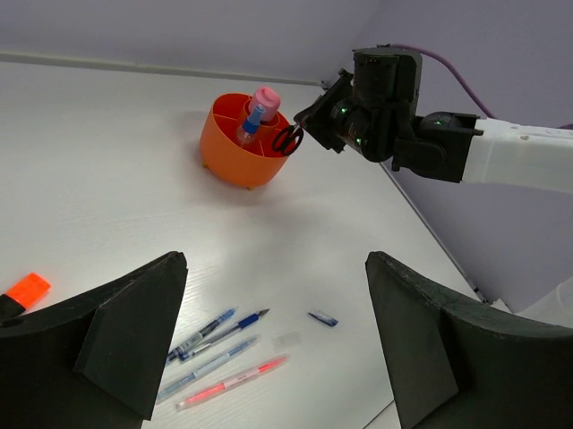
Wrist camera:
Question: I need to know: is point column 457, row 219 over 0.63 m from the camera?
1. No
2. Yes
Answer: 2. Yes

Question: Is point column 397, row 83 nearer than 0.5 m to the camera or not?
1. No
2. Yes
Answer: 2. Yes

Question: I'm trying to figure out if point column 11, row 277 or point column 218, row 245 is closer to the camera. Which?
1. point column 218, row 245
2. point column 11, row 277
Answer: 2. point column 11, row 277

Question: Quick one: depth of point column 471, row 259?
1. 0.81 m
2. 1.56 m
Answer: 1. 0.81 m

Question: what depth is point column 232, row 353 at
1. 0.43 m
2. 0.63 m
Answer: 1. 0.43 m

Question: Tell me if point column 555, row 319 is nearer to the camera than 0.69 m.
1. Yes
2. No
Answer: 1. Yes

